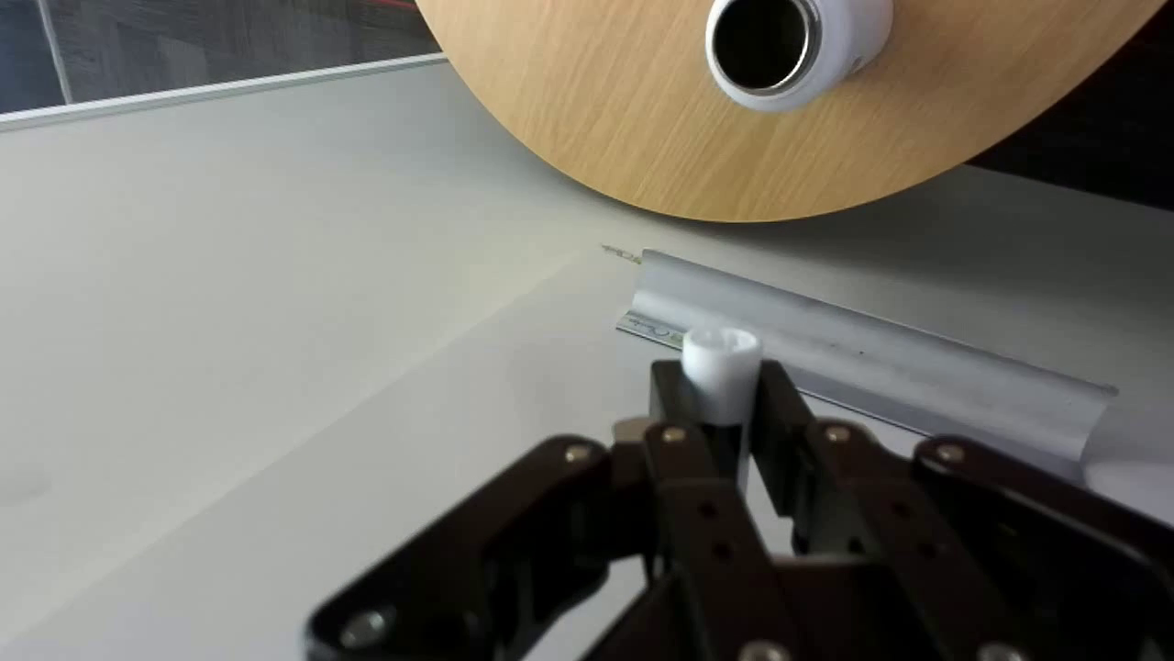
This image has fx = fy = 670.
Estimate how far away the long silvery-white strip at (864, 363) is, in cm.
44.2
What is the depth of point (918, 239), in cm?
79.5
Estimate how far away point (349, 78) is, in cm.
116.8
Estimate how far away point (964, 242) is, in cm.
80.8
